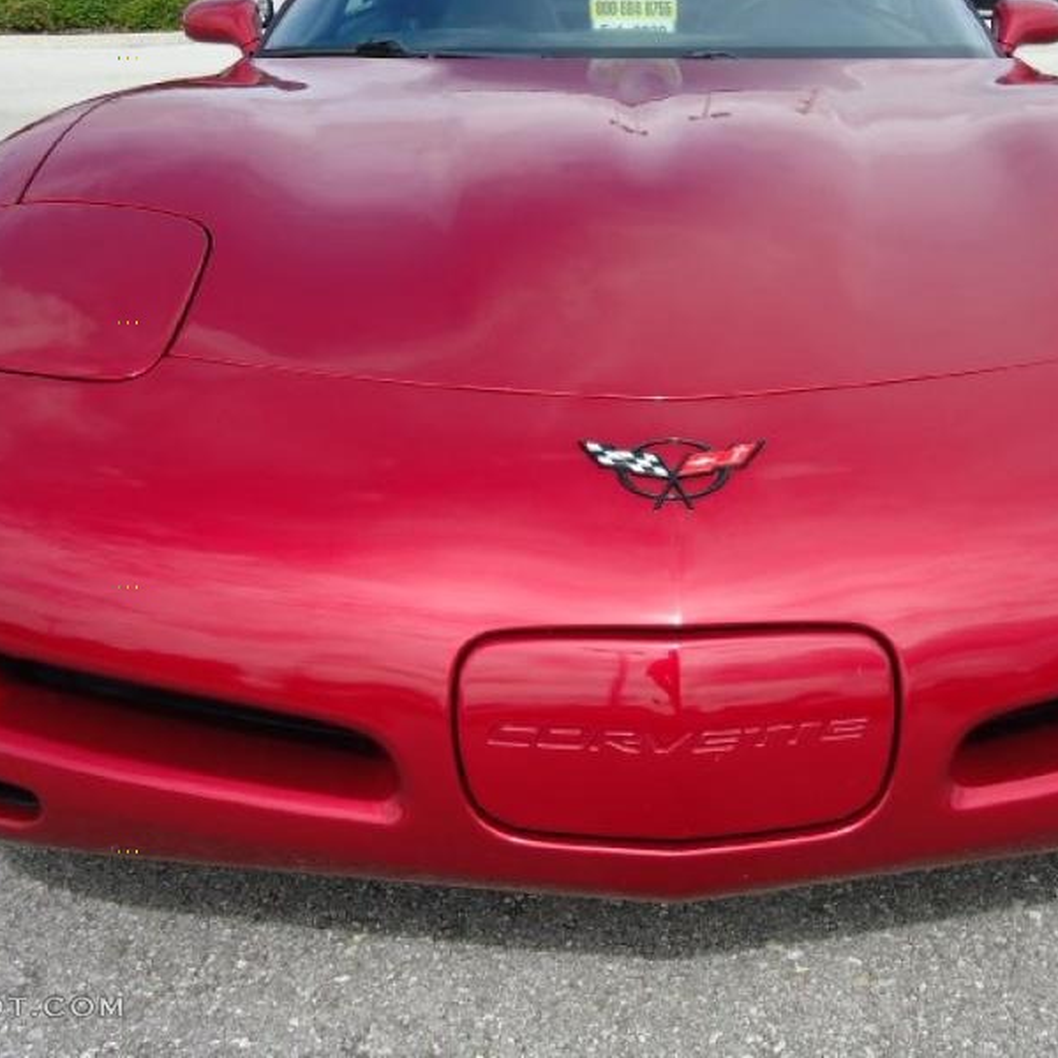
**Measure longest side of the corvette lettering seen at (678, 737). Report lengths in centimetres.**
around 37.8 cm

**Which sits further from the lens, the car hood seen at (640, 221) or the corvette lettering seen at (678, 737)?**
the car hood

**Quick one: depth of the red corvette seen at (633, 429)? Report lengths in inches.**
around 78.1 in

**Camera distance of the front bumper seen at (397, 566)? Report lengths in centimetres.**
around 189.3 cm

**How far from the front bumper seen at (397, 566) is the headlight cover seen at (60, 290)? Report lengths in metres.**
around 0.626 m

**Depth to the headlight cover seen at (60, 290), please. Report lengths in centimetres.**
around 221.0 cm

